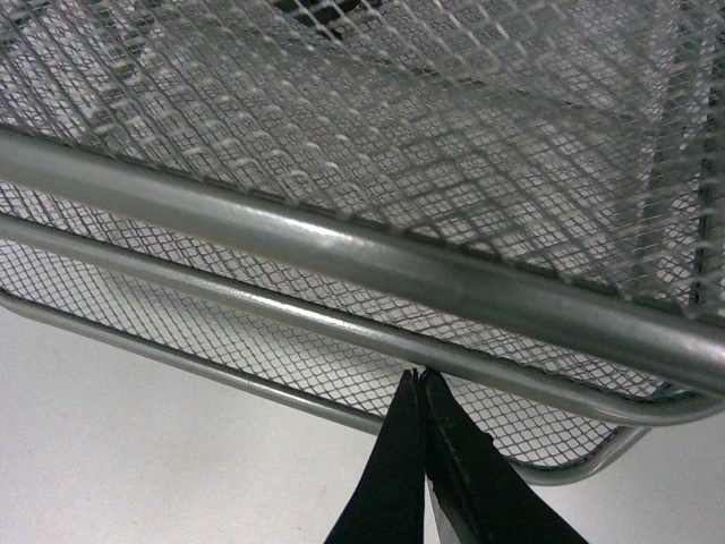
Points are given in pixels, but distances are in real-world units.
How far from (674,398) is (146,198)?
107 millimetres

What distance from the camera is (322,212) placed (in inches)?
3.19

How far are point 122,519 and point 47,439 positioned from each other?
1.85 inches

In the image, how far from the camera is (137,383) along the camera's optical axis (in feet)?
0.60

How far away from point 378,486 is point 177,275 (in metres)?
0.06

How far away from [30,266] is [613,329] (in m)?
0.22

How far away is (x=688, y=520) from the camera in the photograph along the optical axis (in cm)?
15.0

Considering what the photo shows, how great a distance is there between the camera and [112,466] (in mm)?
177

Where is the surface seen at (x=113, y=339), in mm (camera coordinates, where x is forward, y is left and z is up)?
(144, 80, -20)

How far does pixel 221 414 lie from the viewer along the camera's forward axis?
175 millimetres

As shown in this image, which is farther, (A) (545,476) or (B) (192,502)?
(B) (192,502)

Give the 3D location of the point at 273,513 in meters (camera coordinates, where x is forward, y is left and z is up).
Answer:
(0.165, 0.033, -0.087)

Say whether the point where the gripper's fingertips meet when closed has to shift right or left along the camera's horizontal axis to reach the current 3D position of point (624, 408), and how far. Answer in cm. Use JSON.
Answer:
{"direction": "right", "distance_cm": 4.2}

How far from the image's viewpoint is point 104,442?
0.588ft

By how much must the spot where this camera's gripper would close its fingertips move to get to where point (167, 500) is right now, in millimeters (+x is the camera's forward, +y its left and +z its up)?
(70, 83, -63)

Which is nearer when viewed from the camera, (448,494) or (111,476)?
(448,494)

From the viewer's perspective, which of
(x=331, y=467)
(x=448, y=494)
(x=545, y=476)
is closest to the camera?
(x=448, y=494)

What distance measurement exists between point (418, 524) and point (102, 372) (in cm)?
17.0

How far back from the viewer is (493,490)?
6.5 centimetres

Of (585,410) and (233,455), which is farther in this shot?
(233,455)

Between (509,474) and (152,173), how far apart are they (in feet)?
0.26

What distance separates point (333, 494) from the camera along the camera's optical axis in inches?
6.46

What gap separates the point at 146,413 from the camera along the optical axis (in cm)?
17.9

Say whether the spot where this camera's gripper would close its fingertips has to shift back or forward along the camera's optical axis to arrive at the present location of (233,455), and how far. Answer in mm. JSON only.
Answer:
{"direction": "forward", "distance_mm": 71}

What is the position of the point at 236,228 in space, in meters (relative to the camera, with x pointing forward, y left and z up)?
(0.081, 0.023, 0.009)

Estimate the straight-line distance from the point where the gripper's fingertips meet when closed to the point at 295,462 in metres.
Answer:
0.09

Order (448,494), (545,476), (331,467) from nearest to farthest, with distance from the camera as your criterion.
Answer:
1. (448,494)
2. (545,476)
3. (331,467)
